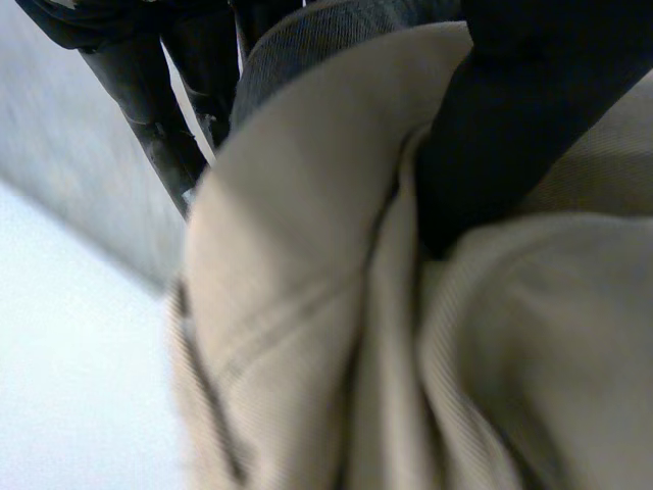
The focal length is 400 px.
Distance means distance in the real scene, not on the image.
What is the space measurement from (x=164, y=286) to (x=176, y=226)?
8.6 cm

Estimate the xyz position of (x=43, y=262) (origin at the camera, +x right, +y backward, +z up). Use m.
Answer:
(-0.438, -0.612, -0.022)

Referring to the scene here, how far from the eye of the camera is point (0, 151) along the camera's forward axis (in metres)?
0.67

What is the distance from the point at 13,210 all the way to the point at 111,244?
0.648 ft

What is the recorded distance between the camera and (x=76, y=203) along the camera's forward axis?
2.036 feet

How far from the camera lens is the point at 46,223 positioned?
2.048 feet

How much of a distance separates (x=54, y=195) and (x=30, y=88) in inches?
7.74

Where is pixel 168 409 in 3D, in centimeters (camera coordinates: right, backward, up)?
(-21.5, -54.0, -21.9)

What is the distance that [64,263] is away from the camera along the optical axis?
60.4cm

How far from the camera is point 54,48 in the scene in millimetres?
653

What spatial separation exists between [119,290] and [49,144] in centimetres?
28.5

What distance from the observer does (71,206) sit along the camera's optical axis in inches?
24.47

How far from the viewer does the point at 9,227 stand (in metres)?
0.63

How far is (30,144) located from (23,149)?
0.01 m

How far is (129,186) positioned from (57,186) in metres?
0.14

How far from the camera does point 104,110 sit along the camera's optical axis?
620mm

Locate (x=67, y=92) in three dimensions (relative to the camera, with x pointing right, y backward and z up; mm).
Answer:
(-420, -642, 253)

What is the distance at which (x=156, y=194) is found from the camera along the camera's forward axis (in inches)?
22.85
